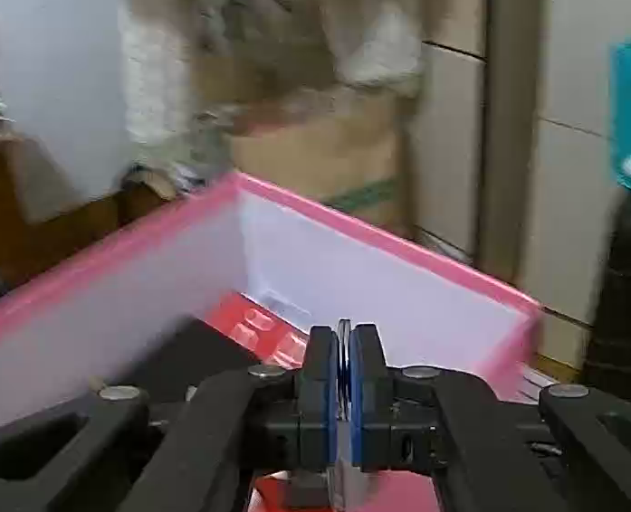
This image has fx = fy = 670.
How far is pixel (271, 260) from me, looking through this camera? Report lengths in m.
Answer: 0.443 m
What depth would a depth sensor at the camera report for pixel (435, 133)? Report lengths in m.
Answer: 1.397 m
How far does the camera sit from pixel (97, 299)? Report lengths in m.
Answer: 0.369 m
How much distance separates the camera from pixel (68, 221)? Report lengths in m.
Answer: 1.731 m
In terms of distance to the camera, which is greater: pixel (173, 176) or pixel (556, 124)?
Answer: Pixel (173, 176)
What's the range from the camera to pixel (205, 359)? Report lengths in m.
Answer: 0.402 m
